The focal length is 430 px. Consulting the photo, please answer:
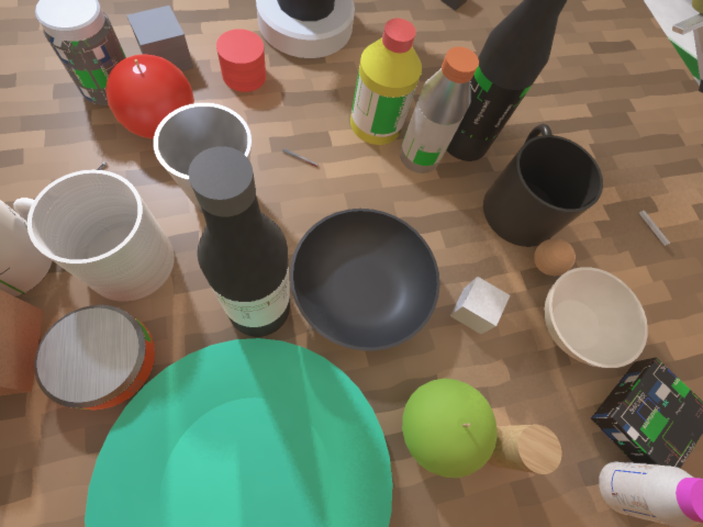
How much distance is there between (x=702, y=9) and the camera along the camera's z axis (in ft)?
1.339

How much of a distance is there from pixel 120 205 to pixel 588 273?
462 mm

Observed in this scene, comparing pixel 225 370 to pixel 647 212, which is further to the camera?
pixel 647 212

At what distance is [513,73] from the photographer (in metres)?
0.389

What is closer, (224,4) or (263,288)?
(263,288)

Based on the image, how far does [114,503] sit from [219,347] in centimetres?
13.9

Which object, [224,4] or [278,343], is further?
[224,4]

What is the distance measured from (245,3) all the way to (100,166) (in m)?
0.297

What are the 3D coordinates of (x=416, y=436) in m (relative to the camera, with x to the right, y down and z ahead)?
(0.052, 0.137, 0.337)

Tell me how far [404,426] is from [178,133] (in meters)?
0.331

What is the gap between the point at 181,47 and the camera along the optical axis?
484mm

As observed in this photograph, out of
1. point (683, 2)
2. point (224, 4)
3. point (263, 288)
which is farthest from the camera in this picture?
point (683, 2)

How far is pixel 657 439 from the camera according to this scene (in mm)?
384

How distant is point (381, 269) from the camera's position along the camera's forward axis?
442mm

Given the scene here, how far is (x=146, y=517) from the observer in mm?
335

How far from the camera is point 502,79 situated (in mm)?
399

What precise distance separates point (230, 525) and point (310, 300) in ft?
0.645

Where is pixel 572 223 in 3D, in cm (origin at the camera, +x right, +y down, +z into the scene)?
(25.9, -4.7, 49.8)

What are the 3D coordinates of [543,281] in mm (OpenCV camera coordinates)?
(209, 20, 465)

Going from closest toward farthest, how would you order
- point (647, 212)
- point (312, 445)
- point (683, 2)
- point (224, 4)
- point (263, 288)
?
point (263, 288) → point (312, 445) → point (647, 212) → point (224, 4) → point (683, 2)

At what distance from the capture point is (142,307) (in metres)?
0.402

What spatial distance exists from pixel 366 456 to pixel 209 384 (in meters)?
0.150

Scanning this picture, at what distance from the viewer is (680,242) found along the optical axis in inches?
19.95
